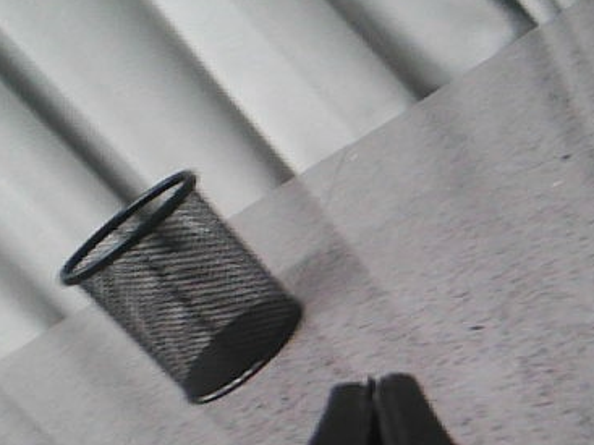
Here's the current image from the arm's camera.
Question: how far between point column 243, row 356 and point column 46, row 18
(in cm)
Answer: 40.8 cm

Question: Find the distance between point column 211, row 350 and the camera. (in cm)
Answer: 41.5 cm

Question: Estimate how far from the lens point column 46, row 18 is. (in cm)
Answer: 69.2 cm

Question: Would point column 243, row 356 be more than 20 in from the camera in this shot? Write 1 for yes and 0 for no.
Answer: 0

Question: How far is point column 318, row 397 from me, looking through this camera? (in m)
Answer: 0.350 m

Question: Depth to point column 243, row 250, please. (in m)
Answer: 0.431 m

